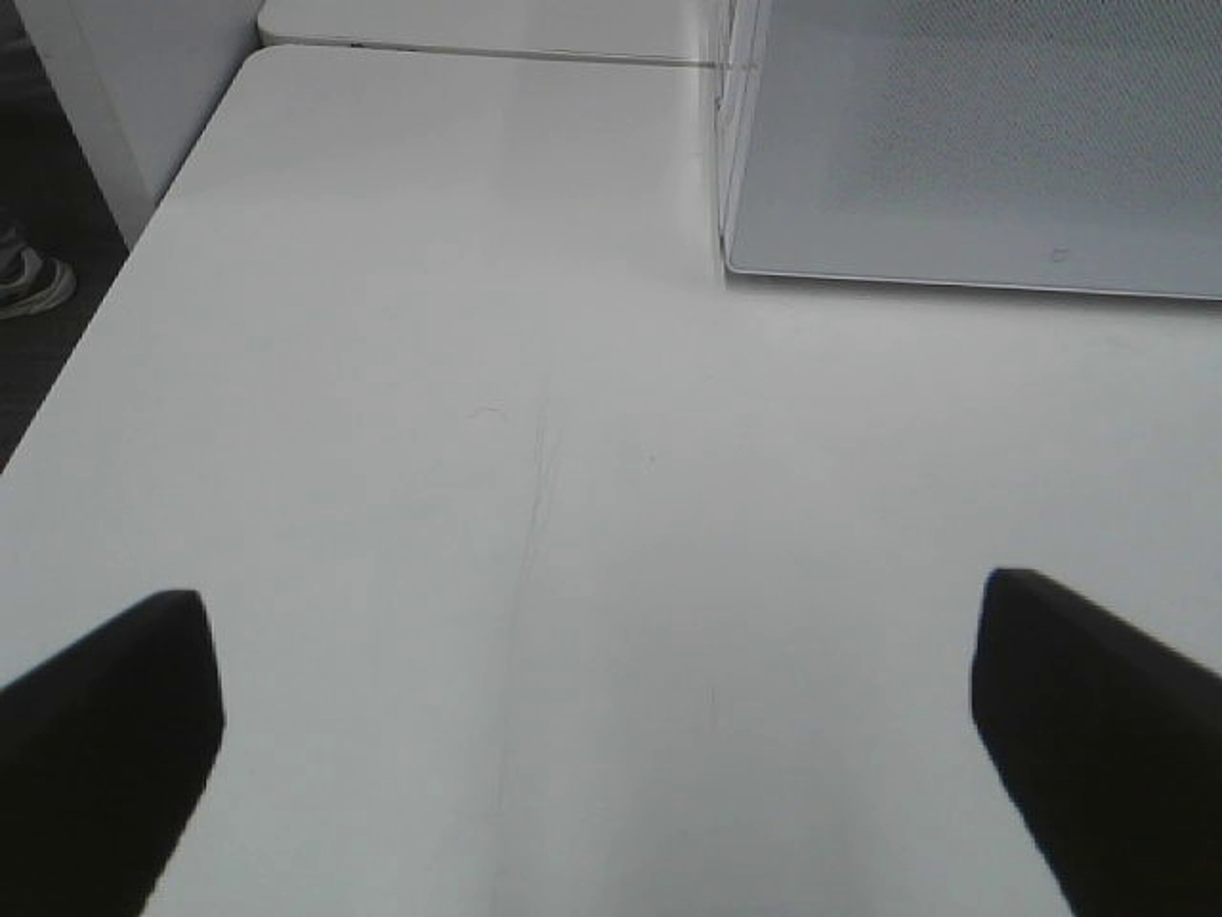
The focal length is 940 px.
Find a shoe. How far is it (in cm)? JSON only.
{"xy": [41, 285], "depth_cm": 176.7}
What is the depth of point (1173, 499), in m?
0.44
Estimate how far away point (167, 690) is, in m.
0.11
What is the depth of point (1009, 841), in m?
0.34
